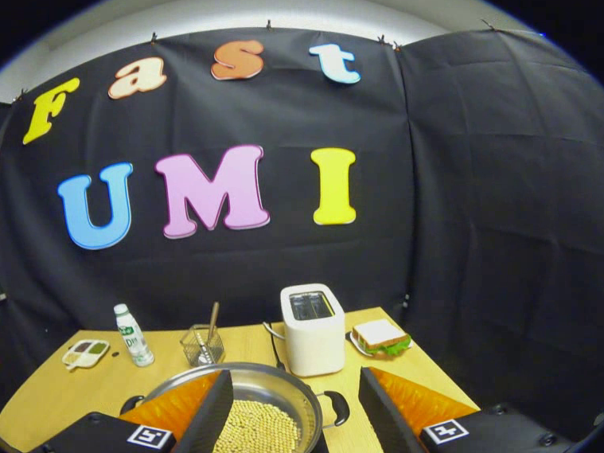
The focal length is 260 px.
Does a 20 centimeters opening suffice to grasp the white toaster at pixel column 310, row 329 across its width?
yes

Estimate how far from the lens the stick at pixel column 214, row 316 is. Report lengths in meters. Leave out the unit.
0.64

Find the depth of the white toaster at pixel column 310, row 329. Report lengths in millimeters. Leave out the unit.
484

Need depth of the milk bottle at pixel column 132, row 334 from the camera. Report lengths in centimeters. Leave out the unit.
55

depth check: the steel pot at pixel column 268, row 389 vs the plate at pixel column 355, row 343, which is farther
plate

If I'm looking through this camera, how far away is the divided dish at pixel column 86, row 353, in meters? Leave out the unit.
0.58

